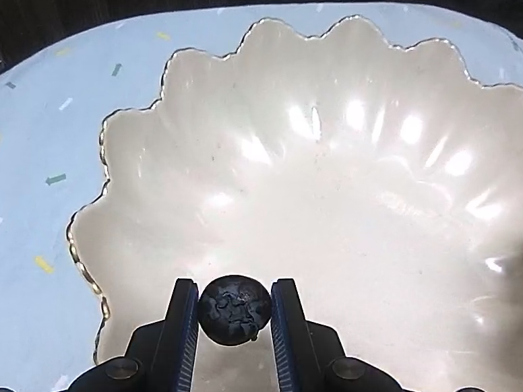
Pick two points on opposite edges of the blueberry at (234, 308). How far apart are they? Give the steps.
Actual size ≈ 2.0 cm
Opposite edges: (234, 275), (234, 345)
Size in pixels = 345 - 275 = 70 px
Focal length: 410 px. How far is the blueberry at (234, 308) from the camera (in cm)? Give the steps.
Distance = focal length · actual size / size in pixels = 410 · 2.0 / 70 = 11.7 cm
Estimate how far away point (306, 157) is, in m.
0.263
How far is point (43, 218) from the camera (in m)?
0.245
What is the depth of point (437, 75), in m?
0.245
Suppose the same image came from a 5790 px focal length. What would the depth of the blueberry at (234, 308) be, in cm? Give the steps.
Distance = focal length · actual size / size in pixels = 5790 · 2.0 / 70 = 165.4 cm
